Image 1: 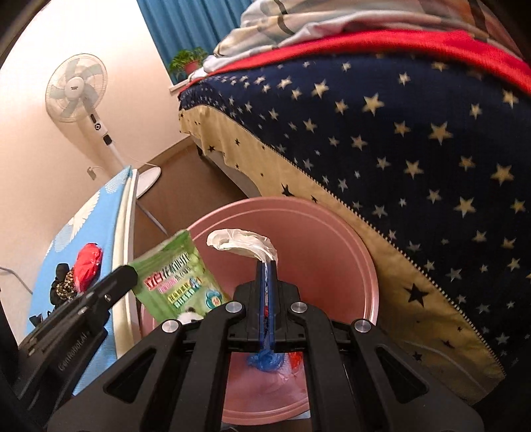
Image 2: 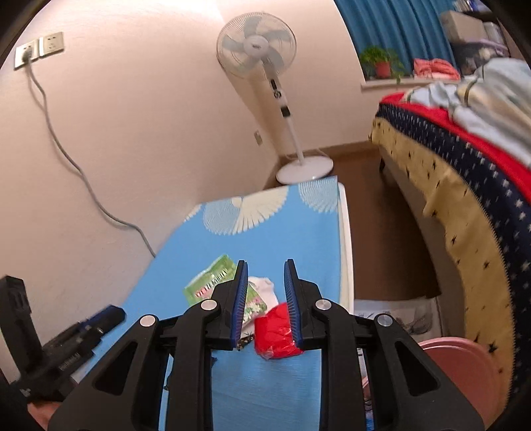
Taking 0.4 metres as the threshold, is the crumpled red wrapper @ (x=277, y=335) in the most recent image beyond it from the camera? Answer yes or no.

no

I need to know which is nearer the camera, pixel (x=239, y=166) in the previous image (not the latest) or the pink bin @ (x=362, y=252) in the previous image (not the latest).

the pink bin @ (x=362, y=252) in the previous image (not the latest)

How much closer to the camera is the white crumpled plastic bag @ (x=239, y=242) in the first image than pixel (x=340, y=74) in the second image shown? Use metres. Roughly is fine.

0.89 metres

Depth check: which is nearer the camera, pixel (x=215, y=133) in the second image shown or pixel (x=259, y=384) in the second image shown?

pixel (x=259, y=384) in the second image shown

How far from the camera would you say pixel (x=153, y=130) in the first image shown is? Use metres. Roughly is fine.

about 1.26 metres

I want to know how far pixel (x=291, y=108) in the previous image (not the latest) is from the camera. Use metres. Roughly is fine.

about 0.14 metres

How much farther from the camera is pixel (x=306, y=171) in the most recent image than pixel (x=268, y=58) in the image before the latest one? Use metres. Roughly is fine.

1.07 metres

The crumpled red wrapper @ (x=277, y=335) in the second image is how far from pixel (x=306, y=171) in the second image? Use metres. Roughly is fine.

about 1.15 metres

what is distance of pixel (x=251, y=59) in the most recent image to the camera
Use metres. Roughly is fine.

about 0.85 metres

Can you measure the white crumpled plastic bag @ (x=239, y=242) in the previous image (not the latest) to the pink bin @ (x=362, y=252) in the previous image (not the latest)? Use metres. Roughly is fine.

about 0.11 metres

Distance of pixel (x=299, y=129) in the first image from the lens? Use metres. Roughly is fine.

about 0.15 metres

